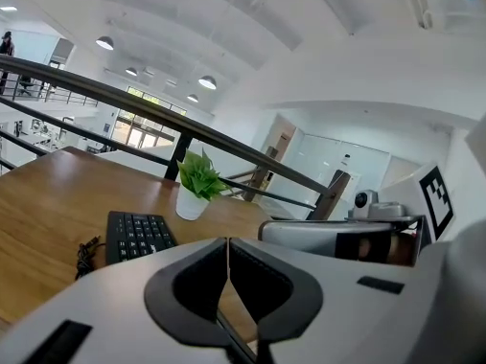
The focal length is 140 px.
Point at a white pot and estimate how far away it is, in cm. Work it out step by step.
Position in the image: (191, 206)
Edges: (177, 198), (201, 213)
Apparent size = √((201 − 177)² + (213 − 198)²) = 28 px
True size ≈ 8.1 cm
Distance = focal length × true size / apparent size = 140 × 8.1 / 28 = 40.5 cm
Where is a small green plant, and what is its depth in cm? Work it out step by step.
Position in the image: (199, 177)
Edges: (186, 156), (212, 197)
Apparent size = √((212 − 186)² + (197 − 156)²) = 49 px
True size ≈ 13.8 cm
Distance = focal length × true size / apparent size = 140 × 13.8 / 49 = 39.4 cm
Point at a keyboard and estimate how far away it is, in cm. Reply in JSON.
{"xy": [133, 235], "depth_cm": 24.6}
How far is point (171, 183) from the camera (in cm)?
60.6
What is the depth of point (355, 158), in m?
2.690
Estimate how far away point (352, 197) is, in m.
2.552
